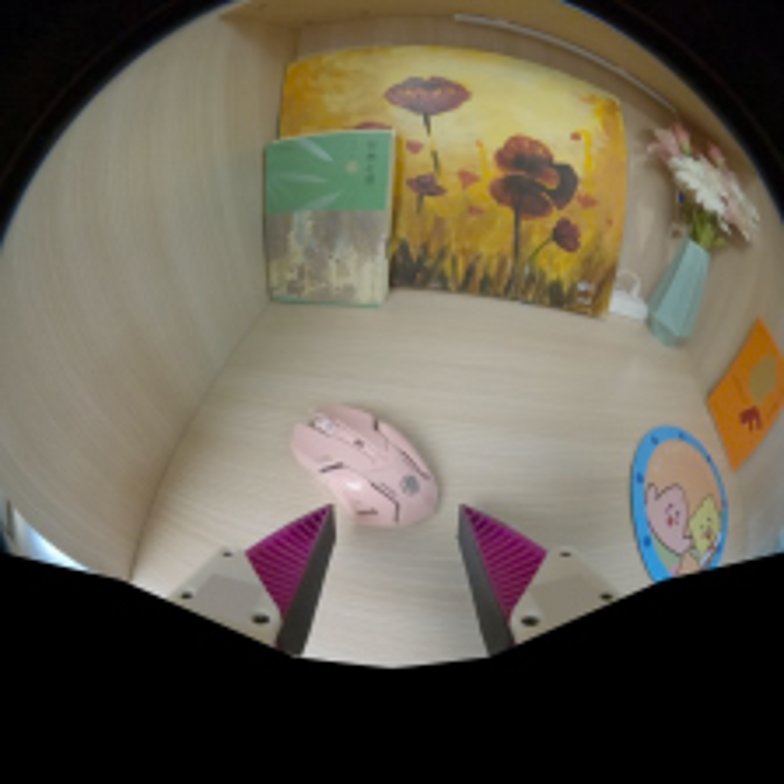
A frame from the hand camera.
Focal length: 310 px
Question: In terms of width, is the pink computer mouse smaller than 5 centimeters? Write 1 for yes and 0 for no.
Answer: 0

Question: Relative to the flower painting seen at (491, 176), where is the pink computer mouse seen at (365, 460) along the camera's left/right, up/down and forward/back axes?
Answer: 14.3 centimeters to the left; 31.6 centimeters down; 10.3 centimeters back.

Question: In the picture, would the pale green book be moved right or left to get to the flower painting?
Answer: Right.

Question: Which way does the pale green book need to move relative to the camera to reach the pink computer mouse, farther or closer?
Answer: Closer.

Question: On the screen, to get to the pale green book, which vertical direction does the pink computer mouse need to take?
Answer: Up.

